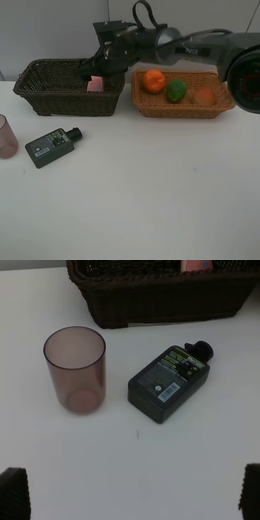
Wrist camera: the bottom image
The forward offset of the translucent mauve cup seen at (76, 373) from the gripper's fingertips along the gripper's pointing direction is 24.0 cm.
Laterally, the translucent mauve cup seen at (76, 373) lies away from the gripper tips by 5.5 cm to the left.
